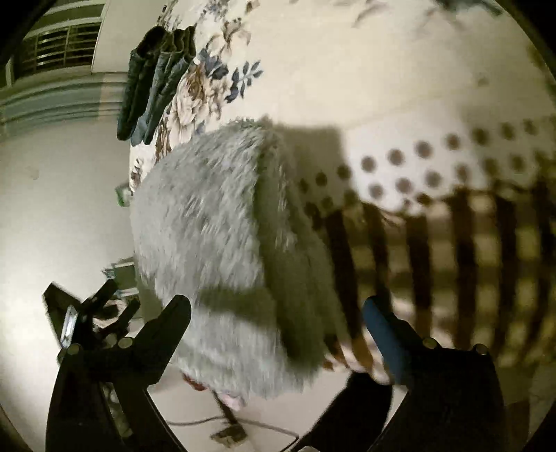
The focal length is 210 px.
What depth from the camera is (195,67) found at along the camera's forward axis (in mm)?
282

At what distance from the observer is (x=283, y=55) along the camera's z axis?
145mm

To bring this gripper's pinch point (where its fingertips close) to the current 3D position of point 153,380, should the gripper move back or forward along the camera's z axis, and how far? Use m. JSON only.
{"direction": "back", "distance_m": 0.076}

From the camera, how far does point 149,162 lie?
1.746ft

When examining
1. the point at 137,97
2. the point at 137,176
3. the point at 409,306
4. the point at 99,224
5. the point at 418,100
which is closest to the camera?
the point at 418,100

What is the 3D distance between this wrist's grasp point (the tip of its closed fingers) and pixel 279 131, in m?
0.127

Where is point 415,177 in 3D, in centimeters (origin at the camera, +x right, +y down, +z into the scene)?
(7.6, -3.1, 9.6)

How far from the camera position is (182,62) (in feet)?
0.980

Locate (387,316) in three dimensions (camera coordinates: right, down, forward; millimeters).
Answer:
(52, 38, 85)

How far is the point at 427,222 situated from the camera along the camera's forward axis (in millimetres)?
95

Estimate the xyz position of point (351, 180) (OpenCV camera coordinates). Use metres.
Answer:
(0.048, -0.034, 0.127)

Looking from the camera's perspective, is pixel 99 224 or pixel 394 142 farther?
pixel 99 224

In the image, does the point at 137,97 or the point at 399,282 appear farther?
the point at 137,97

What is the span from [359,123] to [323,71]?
5.4 cm

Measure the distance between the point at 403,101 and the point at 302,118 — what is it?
7.8 cm

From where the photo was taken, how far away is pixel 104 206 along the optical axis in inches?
63.40

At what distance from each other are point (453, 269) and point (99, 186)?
2.442m

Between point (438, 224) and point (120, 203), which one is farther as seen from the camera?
point (120, 203)

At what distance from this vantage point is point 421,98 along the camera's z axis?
3.19 inches

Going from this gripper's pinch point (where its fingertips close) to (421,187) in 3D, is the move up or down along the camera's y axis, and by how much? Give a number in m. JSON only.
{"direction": "up", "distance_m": 0.062}

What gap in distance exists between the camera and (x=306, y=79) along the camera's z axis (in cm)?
13.4

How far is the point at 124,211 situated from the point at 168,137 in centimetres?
186.8

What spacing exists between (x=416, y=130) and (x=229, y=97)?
210 millimetres

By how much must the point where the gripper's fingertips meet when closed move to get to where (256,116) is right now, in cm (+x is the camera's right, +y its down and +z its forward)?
(-1.9, -14.9, 5.4)

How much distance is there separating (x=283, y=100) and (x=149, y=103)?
451 mm

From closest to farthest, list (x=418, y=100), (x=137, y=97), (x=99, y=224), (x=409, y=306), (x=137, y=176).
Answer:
(x=418, y=100)
(x=409, y=306)
(x=137, y=97)
(x=137, y=176)
(x=99, y=224)

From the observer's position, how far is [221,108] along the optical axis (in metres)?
0.227
